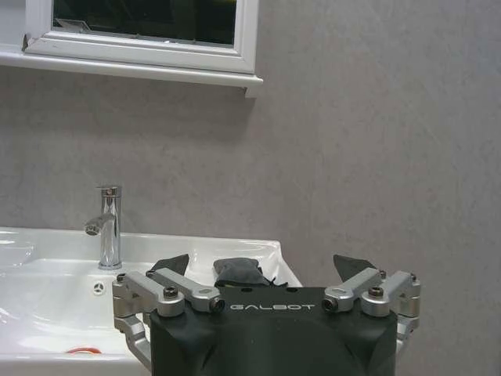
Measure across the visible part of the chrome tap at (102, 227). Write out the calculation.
True size ≈ 18.7 cm
Endpoints: (102, 269), (103, 186)
Apparent size = sqrt((103 - 102)^2 + (269 - 186)^2) = 83 px
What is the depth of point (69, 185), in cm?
73.4
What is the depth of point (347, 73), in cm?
77.5
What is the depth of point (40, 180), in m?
0.728
